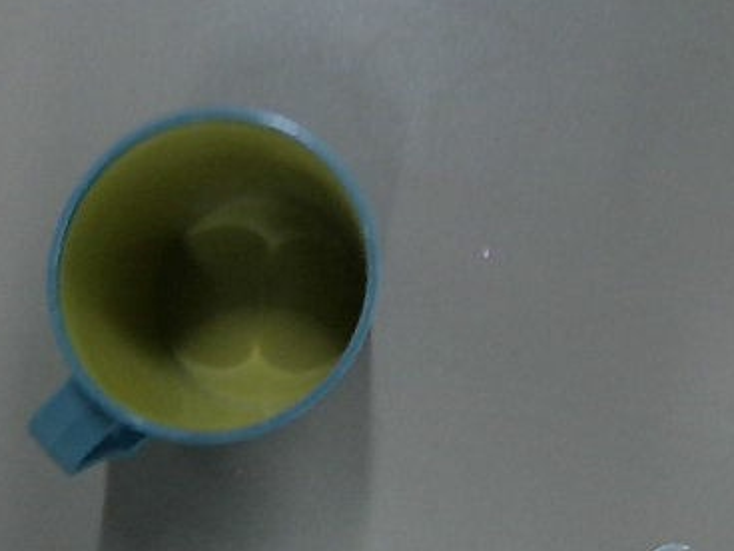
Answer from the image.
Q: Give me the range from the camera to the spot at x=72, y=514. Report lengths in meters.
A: Somewhere near 0.319 meters.
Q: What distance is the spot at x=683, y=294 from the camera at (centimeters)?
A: Estimated at 32.1 centimeters.
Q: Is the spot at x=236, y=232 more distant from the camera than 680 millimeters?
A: No.
